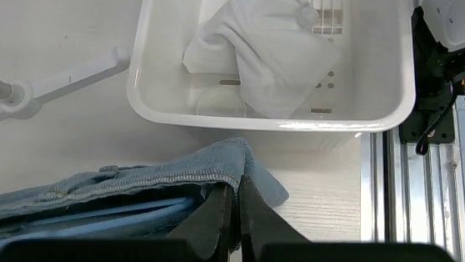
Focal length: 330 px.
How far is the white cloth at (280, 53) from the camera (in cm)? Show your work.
True span ≈ 14.9 cm
Endpoints: (225, 5), (316, 84)
Apparent span = sqrt((316 - 225)^2 + (84 - 5)^2) = 121 px
Depth = focal length * true span / apparent span = 330 * 14.9 / 121 = 40.6 cm
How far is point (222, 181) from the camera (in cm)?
12.9
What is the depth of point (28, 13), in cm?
57.4
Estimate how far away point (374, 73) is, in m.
0.379
